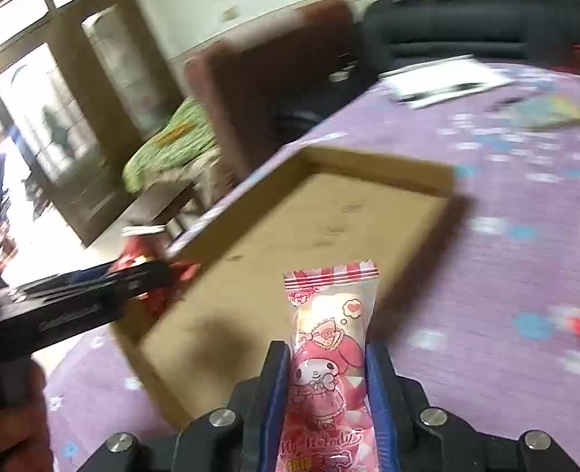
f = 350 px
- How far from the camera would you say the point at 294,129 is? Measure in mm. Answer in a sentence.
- The camera sees the point at 294,129 at a depth of 1394 millimetres.
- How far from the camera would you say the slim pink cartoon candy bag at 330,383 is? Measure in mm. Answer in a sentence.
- The camera sees the slim pink cartoon candy bag at 330,383 at a depth of 104 millimetres.
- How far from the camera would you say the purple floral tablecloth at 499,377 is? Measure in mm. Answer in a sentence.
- The camera sees the purple floral tablecloth at 499,377 at a depth of 169 millimetres.
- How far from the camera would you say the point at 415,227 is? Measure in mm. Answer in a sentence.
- The camera sees the point at 415,227 at a depth of 290 millimetres.
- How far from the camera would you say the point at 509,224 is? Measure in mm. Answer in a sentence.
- The camera sees the point at 509,224 at a depth of 251 millimetres.
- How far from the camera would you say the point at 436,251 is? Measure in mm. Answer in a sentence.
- The camera sees the point at 436,251 at a depth of 263 millimetres.
